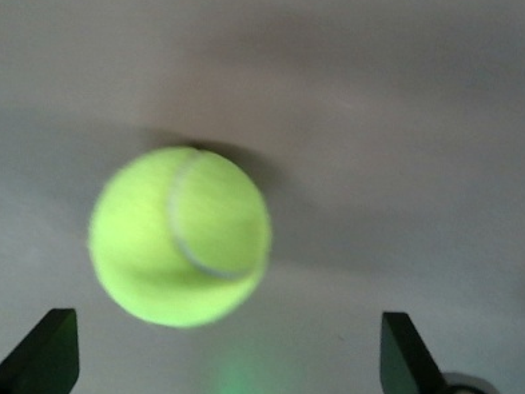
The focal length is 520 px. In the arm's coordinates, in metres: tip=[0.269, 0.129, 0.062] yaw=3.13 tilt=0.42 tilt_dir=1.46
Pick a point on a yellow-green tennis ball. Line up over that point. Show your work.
Yellow-green tennis ball: pixel (179, 226)
Going straight down, the gripper lands at: (240, 258)
Error right in the picture ≈ -0.021 m
Error up in the picture ≈ 0.016 m
Picture right, in the arm's axes = (cos(yaw), sin(yaw)) = (cos(3.13), sin(3.13)) = (-1.000, 0.012)
Picture up, in the arm's axes = (-sin(yaw), cos(yaw)) = (-0.012, -1.000)
Move = error right × picture right + error up × picture up = -0.021 × (-1.000, 0.012) + 0.016 × (-0.012, -1.000) = (0.021, -0.016) m
Target = tip + move = (0.269, 0.129) + (0.021, -0.016) = (0.290, 0.113) m
Length of the move = √(0.021² + (-0.016)²) = 0.026 m
Lined up before the move (within 0.02 m)? 0.026 ≥ 0.02, so no
